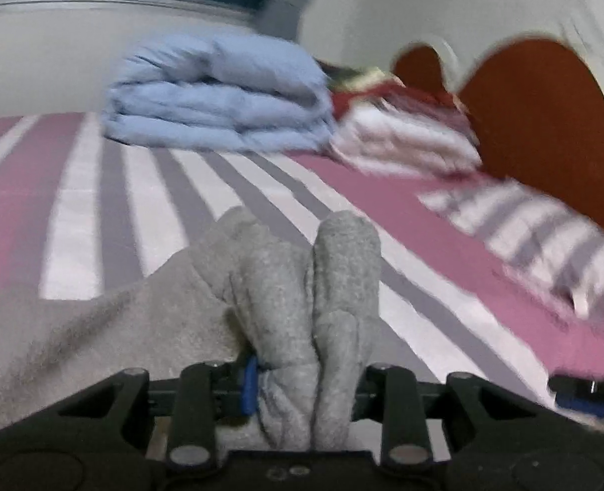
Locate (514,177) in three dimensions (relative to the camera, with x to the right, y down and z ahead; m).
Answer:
(0.666, -0.219, 1.015)

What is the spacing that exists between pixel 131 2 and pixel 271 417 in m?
1.71

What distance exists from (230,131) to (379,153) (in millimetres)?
400

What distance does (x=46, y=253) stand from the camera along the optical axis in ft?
1.05

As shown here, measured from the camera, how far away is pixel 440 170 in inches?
42.46

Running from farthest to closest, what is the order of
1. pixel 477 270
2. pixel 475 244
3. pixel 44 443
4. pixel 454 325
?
1. pixel 475 244
2. pixel 477 270
3. pixel 454 325
4. pixel 44 443

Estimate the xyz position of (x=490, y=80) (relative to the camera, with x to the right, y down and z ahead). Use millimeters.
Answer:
(637, -569, 1052)

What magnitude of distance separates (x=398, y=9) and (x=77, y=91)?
1472 millimetres

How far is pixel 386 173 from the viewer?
0.95 meters

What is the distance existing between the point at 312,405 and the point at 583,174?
3.577ft

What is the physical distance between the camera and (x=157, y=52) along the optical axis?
65.7 centimetres

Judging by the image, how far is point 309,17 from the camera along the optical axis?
1643 millimetres

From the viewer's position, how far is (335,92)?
2.985ft

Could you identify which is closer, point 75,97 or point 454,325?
point 454,325

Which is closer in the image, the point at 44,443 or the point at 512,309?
the point at 44,443

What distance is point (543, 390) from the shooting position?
1.012 ft

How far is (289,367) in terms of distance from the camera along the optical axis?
0.12 m

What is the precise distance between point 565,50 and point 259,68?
92.2 cm

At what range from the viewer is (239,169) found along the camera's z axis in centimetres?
68.9

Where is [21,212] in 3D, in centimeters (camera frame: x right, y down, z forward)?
(-35.6, -4.7, 37.1)

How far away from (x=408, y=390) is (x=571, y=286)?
2.244 feet

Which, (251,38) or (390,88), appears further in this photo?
(390,88)

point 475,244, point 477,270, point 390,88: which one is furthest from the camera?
point 390,88
